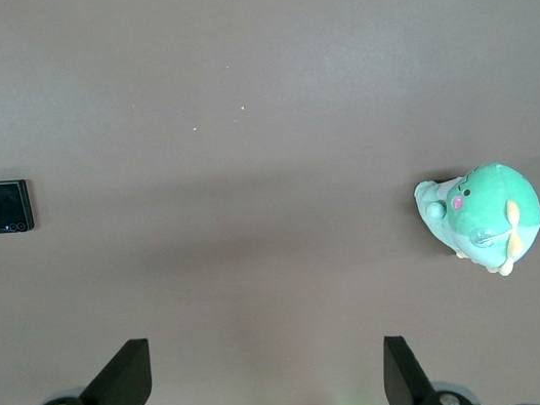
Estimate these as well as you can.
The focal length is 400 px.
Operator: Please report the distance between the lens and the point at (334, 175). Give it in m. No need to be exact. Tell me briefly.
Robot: Looks like 0.61 metres.
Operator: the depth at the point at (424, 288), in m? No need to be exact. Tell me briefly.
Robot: Maybe 0.64 metres.
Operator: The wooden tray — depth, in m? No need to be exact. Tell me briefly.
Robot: The camera can't see the wooden tray from here.
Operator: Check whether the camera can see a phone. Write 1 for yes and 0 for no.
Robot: 1
